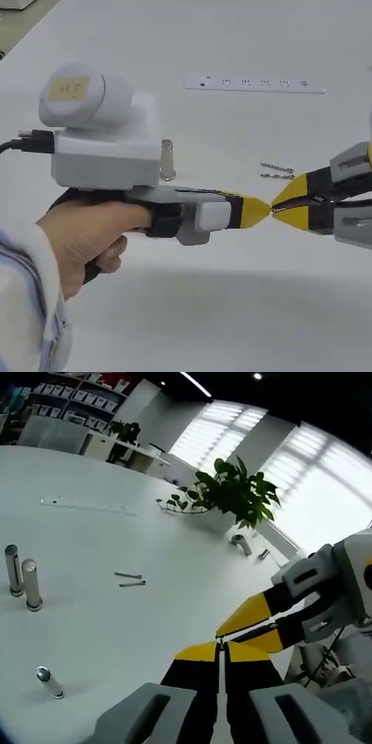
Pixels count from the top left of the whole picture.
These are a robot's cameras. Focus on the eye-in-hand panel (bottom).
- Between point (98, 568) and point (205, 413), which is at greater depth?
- Point (205, 413).
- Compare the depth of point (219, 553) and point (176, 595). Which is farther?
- Point (219, 553) is further away.
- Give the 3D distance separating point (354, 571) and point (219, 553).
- Somewhere around 55.2 cm.
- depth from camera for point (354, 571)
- The camera is 8.1 cm from point (354, 571).
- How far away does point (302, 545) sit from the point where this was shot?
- The depth is 192.0 cm.
